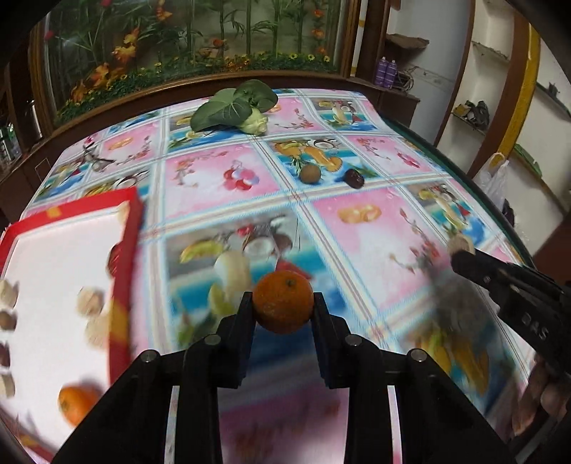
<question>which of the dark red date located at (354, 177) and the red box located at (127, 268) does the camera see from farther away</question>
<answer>dark red date</answer>
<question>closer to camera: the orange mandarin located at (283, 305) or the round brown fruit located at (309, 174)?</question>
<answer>orange mandarin</answer>
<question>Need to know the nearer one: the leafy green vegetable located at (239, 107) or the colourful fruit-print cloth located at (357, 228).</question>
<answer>colourful fruit-print cloth</answer>
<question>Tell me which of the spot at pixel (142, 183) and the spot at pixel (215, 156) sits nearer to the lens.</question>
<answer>spot at pixel (142, 183)</answer>
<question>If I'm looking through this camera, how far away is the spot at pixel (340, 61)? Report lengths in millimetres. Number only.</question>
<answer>928</answer>
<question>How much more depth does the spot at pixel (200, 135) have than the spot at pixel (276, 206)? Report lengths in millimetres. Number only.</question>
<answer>97</answer>
